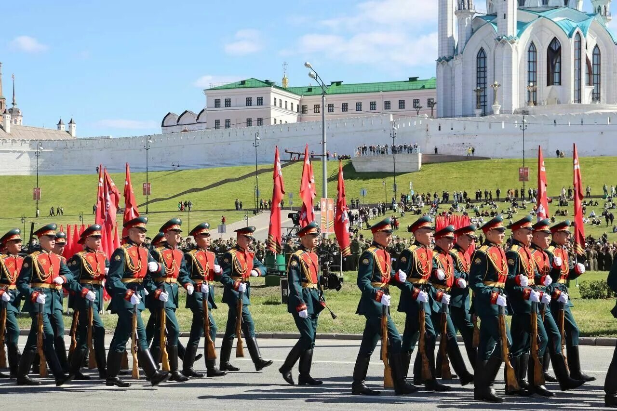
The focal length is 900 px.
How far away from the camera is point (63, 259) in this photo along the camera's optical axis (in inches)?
442

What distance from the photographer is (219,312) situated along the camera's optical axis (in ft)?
61.2

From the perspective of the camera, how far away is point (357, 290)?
23.1m

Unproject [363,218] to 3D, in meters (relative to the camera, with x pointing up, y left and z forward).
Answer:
(-0.71, -3.00, 48.91)

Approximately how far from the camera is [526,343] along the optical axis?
9648mm

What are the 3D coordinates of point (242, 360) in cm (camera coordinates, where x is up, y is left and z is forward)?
(-220, 94, 1279)

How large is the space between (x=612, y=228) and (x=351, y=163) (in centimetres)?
3567

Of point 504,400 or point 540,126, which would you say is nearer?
point 504,400

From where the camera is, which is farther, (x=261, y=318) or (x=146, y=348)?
(x=261, y=318)

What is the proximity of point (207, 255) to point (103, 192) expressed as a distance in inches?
503

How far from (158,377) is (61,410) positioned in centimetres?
148

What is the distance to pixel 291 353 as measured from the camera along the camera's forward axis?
10.5 m

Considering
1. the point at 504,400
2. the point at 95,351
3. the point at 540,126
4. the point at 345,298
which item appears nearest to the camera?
the point at 504,400

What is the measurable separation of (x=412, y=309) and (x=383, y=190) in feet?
180

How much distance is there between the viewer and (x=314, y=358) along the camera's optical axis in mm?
12805

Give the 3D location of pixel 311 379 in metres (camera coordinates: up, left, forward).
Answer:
(-2.04, -0.04, 10.49)

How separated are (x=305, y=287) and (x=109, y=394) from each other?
2.51 meters

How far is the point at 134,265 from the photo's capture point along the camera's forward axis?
10.5m

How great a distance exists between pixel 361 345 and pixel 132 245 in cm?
299

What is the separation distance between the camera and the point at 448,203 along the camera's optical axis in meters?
55.9

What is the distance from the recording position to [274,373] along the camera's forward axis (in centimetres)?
1145

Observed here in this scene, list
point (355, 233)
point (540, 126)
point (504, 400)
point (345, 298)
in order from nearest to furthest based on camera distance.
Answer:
point (504, 400) < point (345, 298) < point (355, 233) < point (540, 126)
